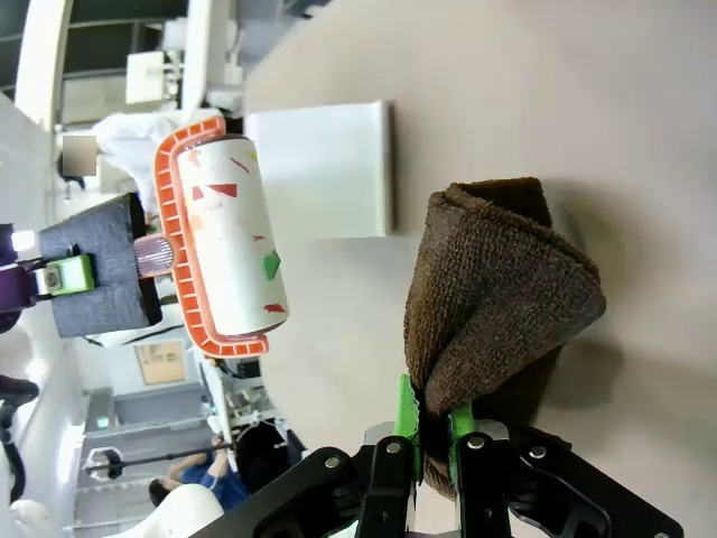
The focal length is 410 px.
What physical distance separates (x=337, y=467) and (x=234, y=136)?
0.17 m

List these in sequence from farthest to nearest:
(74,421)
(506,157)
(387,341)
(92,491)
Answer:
1. (74,421)
2. (92,491)
3. (387,341)
4. (506,157)

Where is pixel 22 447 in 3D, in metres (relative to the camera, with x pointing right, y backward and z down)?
(-2.635, -2.301, 1.331)

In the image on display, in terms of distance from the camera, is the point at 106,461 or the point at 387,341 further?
the point at 106,461

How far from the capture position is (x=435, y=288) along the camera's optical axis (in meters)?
0.13

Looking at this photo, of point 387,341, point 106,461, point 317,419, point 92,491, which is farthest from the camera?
point 92,491

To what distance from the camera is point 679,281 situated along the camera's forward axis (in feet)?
0.42

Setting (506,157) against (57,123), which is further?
(57,123)

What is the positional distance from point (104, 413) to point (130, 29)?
4.97 m

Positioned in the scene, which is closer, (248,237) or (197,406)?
(248,237)

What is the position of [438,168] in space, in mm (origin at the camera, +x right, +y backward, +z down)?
(56, -258, -74)

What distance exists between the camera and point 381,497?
3.20 inches

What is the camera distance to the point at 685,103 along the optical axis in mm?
113

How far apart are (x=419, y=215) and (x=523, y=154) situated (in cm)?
9.8

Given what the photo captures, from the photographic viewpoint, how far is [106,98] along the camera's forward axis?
13.661ft

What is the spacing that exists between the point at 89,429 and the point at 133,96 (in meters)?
4.00

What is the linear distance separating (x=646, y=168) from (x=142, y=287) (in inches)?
10.29

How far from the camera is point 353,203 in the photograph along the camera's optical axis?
0.30 m

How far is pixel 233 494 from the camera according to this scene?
2.15 meters

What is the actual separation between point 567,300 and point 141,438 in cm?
529.7

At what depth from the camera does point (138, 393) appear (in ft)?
15.93

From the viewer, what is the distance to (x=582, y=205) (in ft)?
0.56

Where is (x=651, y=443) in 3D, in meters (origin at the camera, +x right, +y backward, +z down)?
(0.137, -0.141, 0.074)
